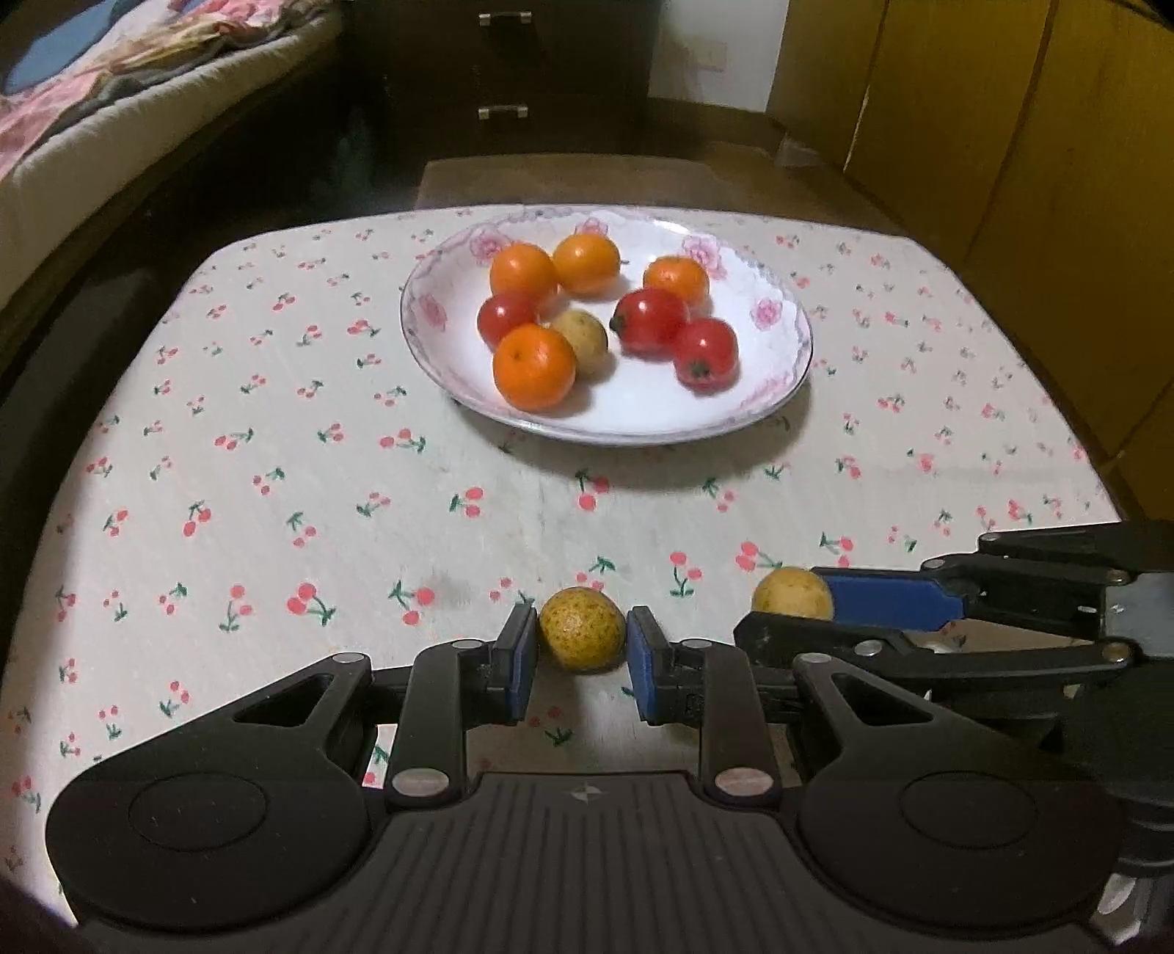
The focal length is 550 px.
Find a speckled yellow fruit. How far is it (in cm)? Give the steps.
Location: (582, 639)
Opposite edges: (582, 586), (582, 674)
Apparent size = 674 − 586 = 88 px
True size ≈ 2.5 cm
Depth = focal length × true size ÷ apparent size = 550 × 2.5 ÷ 88 = 15.6 cm
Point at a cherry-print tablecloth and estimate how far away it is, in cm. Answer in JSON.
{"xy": [294, 456], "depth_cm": 20.3}
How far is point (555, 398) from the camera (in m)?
0.205
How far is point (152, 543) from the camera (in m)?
0.169
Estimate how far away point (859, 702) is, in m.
0.080
